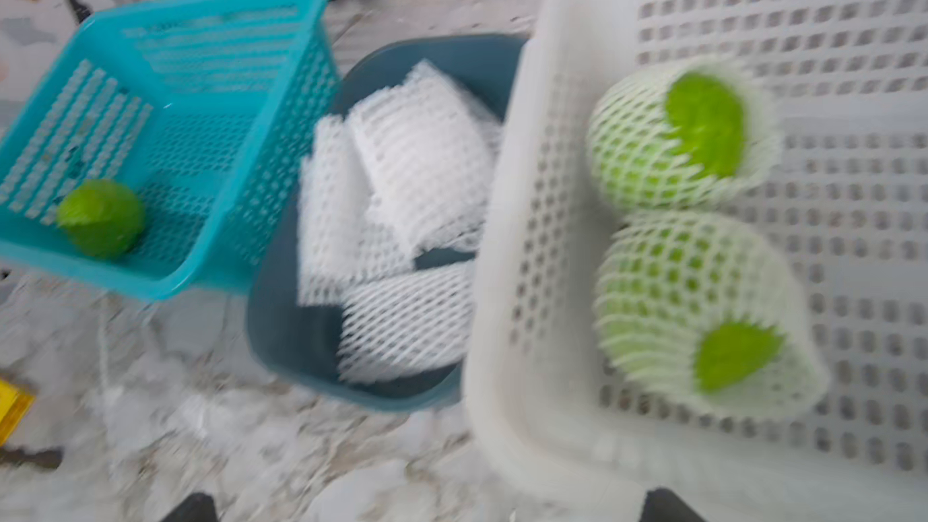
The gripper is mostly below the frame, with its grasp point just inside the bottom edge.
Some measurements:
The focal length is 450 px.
In this image, the dark blue bin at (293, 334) sits on the gripper's left.
For the fingertips to be even with the dark blue bin, the arm must advance 19 centimeters.
